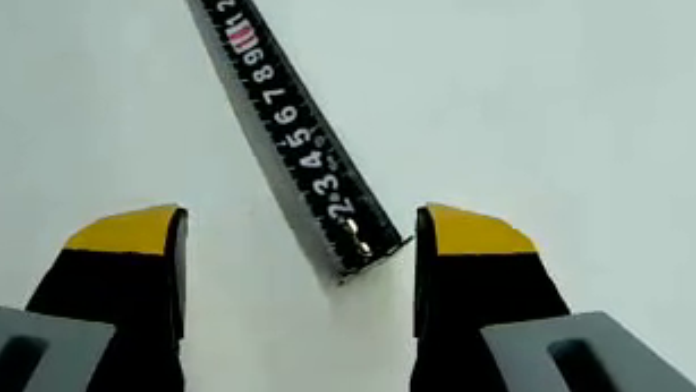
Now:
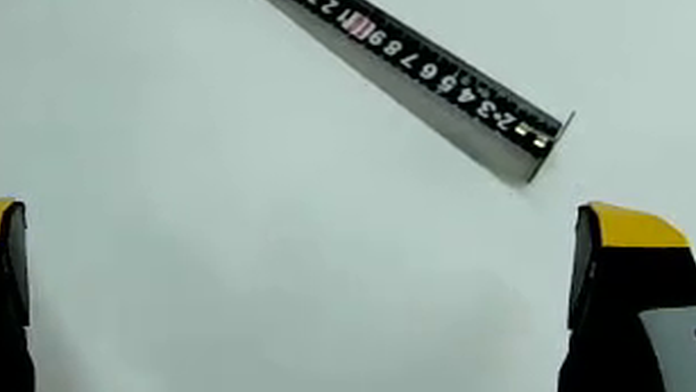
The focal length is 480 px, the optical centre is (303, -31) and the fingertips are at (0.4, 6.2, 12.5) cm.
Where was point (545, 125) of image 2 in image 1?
[382, 231]
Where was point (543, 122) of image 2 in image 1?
[382, 226]
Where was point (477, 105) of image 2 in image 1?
[318, 176]
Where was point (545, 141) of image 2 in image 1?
[370, 252]
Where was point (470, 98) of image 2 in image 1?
[315, 164]
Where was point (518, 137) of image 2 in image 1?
[343, 232]
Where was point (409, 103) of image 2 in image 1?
[255, 146]
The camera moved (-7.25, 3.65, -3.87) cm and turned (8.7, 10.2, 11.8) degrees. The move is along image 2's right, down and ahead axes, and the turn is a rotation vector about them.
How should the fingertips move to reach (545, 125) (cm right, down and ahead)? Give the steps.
Same point in image 1: (382, 231)
Lens distortion: significant, but it mostly cancels in the depth
Without the rotation = (382, 231) rotated by (-8.7, -10.2, -11.8) degrees = (363, 311)
Shift in y = 311 - 125 = 186 px
Pixels from centre = 311 - (-31) = 342 px
Depth = (focal length * move down - pixels from centre * move ahead) / shift = (480 * 3.65 - 342 * (-3.87)) / 186 = (1752 - (-1323.54)) / 186 = 3075.54 / 186 = 16.5 cm
Right of the camera: about 9.5 cm
Down from the camera: about 6.2 cm
Offset = (right, down, depth) - fingertips = (9.5, 6.2, 16.5) - (0.4, 6.2, 12.5) = (9.1, 0.0, 4.0) cm
Between the fingers? no
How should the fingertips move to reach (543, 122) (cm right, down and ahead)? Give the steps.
Same point in image 1: (382, 226)
Lens distortion: significant, but it mostly cancels in the depth
Without the rotation = (382, 226) rotated by (-8.7, -10.2, -11.8) degrees = (362, 305)
Shift in y = 305 - 122 = 183 px
Pixels from centre = 305 - (-31) = 336 px
Depth = (focal length * move down - pixels from centre * move ahead) / shift = (480 * 3.65 - 336 * (-3.87)) / 183 = (1752 - (-1300.32)) / 183 = 3052.32 / 183 = 16.7 cm
Right of the camera: about 9.6 cm
Down from the camera: about 6.1 cm
Offset = (right, down, depth) - fingertips = (9.6, 6.1, 16.7) - (0.4, 6.2, 12.5) = (9.2, -0.1, 4.2) cm
Between the fingers? no
